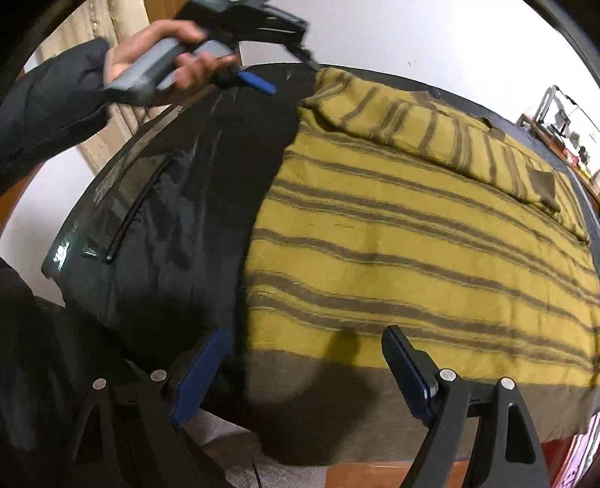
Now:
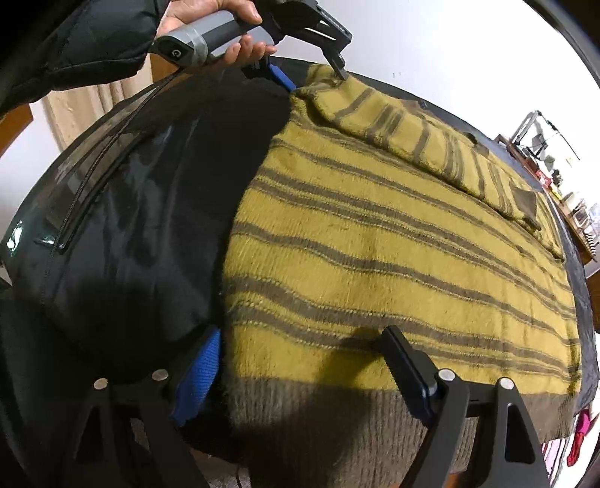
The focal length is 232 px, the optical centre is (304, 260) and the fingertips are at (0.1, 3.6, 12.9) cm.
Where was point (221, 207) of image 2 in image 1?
[244, 216]
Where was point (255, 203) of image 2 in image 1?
[270, 211]
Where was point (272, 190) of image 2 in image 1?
[285, 198]
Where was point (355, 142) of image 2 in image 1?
[362, 143]
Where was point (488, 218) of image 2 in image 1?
[500, 204]
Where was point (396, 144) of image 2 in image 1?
[402, 140]
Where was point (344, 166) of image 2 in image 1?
[351, 168]
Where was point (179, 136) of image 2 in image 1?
[203, 154]
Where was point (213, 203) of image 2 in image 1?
[238, 214]
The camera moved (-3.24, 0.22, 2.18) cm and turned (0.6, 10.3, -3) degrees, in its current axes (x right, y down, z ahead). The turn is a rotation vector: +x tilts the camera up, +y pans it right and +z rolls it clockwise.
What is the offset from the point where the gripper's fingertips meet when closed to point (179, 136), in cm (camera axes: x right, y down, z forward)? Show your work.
Match in image 1: (203, 154)
Lens distortion: too large to triangulate
Depth by eye ≈ 16.8 cm
Right of the camera ≈ -11.5 cm
Down from the camera ≈ -11.5 cm
From the fingertips = (right, down, depth) - fingertips = (-11.5, -11.5, 16.8) - (0.1, 3.6, 12.9) = (-11.6, -15.1, 3.9) cm
Would the fingertips close on that exact spot? no
